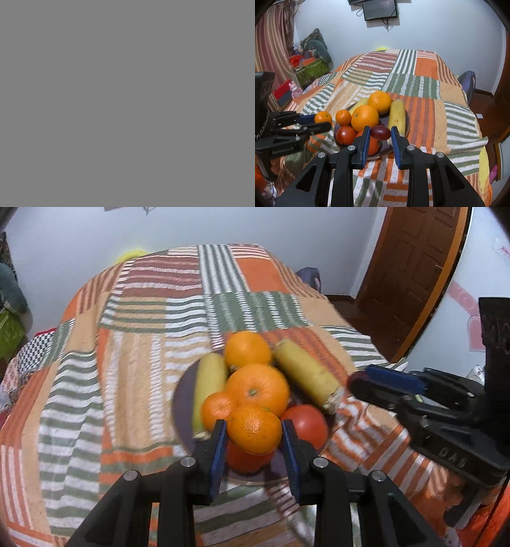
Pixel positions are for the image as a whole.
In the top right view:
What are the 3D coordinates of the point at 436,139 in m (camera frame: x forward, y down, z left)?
(0.186, 0.076, -0.129)

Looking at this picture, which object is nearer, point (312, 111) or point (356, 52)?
point (312, 111)

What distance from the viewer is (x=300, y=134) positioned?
93 mm

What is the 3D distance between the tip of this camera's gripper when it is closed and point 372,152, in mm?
62

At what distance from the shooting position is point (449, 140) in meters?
0.177

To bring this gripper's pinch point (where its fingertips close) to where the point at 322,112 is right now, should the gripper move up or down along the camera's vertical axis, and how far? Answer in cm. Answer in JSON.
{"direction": "up", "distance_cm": 2.4}

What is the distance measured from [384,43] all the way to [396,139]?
1.282 metres

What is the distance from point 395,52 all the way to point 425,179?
1.989 feet

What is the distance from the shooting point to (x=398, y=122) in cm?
17.7

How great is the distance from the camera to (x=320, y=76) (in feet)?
4.336

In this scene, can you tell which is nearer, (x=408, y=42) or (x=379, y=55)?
(x=379, y=55)

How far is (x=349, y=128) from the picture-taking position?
0.649 ft

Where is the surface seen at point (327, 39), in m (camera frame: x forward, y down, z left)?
(1.133, -1.032, 0.816)

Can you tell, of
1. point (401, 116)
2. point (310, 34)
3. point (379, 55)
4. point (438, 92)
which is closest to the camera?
point (401, 116)

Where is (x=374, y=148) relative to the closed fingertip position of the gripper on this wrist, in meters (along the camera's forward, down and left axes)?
(0.033, 0.038, 0.011)

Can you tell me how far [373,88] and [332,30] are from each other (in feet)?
4.583

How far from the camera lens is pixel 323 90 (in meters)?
0.393

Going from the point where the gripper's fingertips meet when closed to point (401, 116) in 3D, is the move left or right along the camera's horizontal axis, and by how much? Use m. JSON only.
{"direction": "right", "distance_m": 0.041}

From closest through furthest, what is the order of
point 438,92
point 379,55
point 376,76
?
point 438,92 → point 376,76 → point 379,55

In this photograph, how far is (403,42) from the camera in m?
1.010

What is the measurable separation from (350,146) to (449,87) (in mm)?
418

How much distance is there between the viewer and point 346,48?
121.2 centimetres

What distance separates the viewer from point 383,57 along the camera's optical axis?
0.500m

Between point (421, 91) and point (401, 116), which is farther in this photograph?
point (421, 91)

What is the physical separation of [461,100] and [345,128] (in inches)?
15.76

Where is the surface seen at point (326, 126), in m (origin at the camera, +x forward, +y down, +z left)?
(0.140, 0.035, 0.086)

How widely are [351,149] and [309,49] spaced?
5.736 ft
